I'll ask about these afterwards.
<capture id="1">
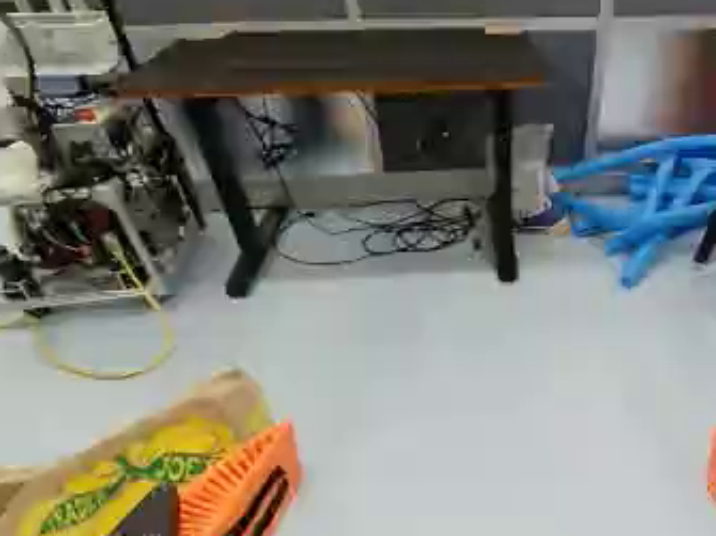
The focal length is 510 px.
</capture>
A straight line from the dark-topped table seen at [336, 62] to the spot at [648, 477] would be 133 cm long.
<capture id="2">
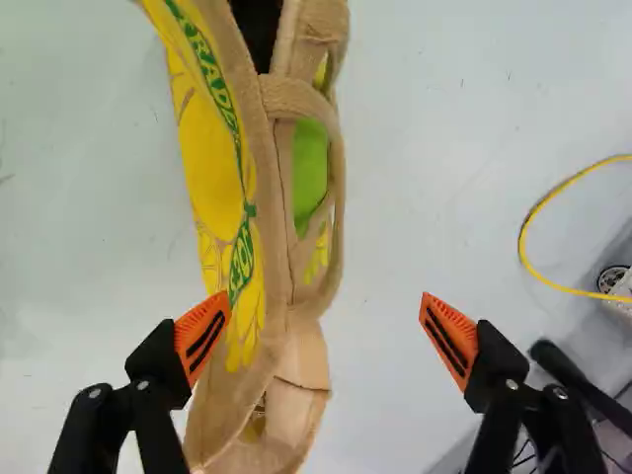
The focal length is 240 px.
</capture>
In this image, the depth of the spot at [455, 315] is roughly 14 cm.
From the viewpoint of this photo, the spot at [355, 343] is 52 cm away.
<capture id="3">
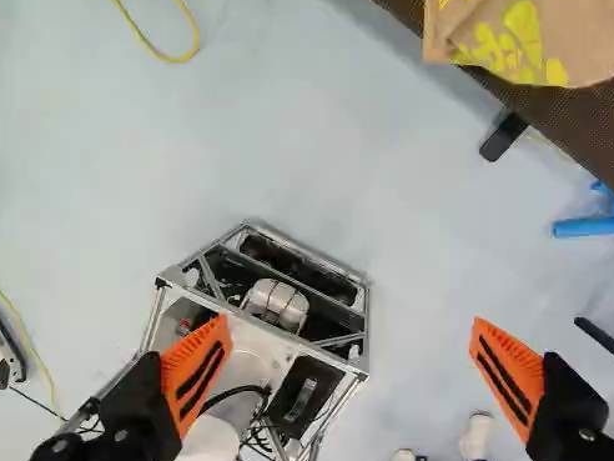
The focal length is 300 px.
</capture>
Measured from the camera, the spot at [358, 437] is 148 cm away.
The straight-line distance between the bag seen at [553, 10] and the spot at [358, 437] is 182 cm.
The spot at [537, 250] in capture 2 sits 53 cm from the camera.
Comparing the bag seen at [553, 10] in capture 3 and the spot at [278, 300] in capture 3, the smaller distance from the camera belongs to the bag seen at [553, 10] in capture 3.
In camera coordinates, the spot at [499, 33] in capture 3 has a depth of 24 cm.
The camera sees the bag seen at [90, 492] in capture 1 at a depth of 95 cm.
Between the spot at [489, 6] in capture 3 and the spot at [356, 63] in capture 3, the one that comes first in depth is the spot at [489, 6] in capture 3.
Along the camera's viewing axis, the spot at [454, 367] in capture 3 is 125 cm out.
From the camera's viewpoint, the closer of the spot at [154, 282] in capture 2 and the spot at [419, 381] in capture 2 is the spot at [154, 282] in capture 2.
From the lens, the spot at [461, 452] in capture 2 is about 72 cm away.
